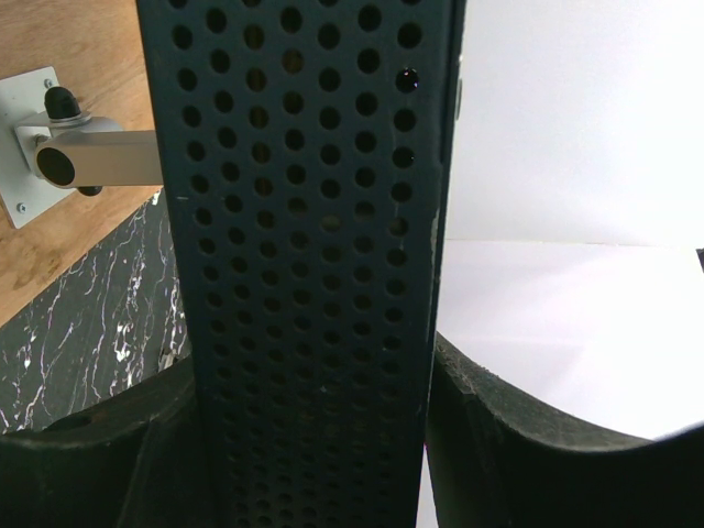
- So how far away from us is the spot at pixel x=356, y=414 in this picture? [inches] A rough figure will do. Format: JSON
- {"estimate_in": 4}
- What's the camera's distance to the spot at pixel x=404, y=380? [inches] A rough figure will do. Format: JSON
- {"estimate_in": 4}
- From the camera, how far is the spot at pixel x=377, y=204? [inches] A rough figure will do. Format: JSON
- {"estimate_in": 3}
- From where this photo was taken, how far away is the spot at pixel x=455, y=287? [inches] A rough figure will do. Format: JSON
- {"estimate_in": 44}
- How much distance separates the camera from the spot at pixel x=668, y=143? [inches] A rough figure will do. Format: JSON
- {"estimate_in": 35}
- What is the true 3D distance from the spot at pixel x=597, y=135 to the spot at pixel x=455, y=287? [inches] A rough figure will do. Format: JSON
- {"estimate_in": 17}
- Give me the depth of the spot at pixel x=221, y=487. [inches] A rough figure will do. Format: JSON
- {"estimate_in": 4}
